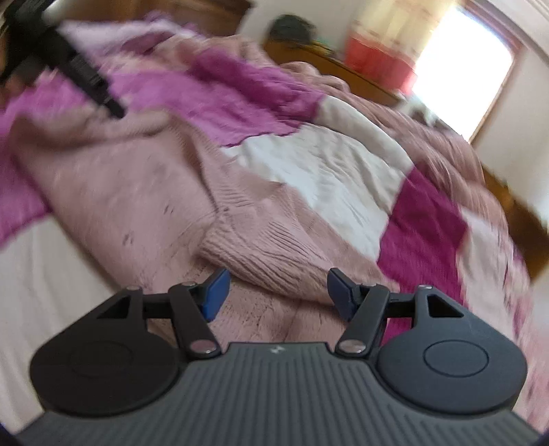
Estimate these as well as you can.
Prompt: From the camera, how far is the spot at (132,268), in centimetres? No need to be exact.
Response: About 14 cm

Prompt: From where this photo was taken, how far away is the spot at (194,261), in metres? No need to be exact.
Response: About 0.17 m

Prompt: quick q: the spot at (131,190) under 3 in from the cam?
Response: No

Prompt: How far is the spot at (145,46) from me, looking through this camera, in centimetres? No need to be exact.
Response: About 64 cm

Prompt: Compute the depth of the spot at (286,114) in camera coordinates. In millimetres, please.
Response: About 614 mm

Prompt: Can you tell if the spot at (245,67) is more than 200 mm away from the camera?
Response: Yes

